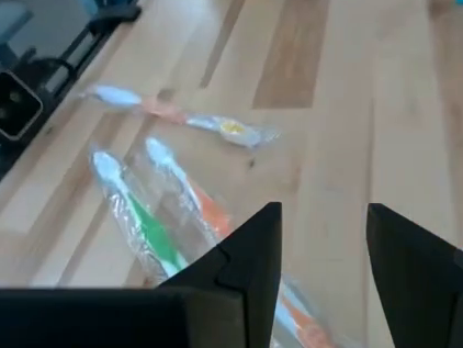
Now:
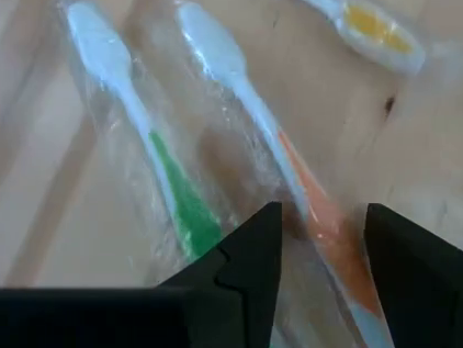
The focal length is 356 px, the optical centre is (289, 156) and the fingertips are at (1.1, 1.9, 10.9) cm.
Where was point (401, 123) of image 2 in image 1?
[258, 168]
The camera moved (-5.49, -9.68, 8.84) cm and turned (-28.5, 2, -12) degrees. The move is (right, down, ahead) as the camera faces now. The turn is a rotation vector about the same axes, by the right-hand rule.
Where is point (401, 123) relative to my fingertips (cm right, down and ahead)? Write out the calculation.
Match in image 1: (258, 168)
Lens distortion: small
With the camera's turn undone = (258, 168) rotated by (28.5, -2, 12) degrees = (259, -31)
Disparity in y = -31 − 123 = -154 px
Pixels from centre = -31 − 156 = -187 px
Depth = (focal length × move down − pixels from centre × move ahead) ÷ disparity = (356 × (-9.68) − (-187) × 8.84) ÷ (-154) = (-3446.08 − (-1653.08)) ÷ (-154) = -1793 ÷ (-154) = 11.6 cm
Right of the camera = (x − centre x) × depth ÷ focal length = (401 − 289) × 11.6 ÷ 356 = 3.6 cm
Down from the camera = (y − centre y) × depth ÷ focal length = (123 − 156) × 11.6 ÷ 356 = -1.1 cm
Offset = (right, down, depth) − fingertips = (3.6, -1.1, 11.6) − (1.1, 1.9, 10.9) = (2.5, -3.0, 0.7) cm
Between the fingers? no
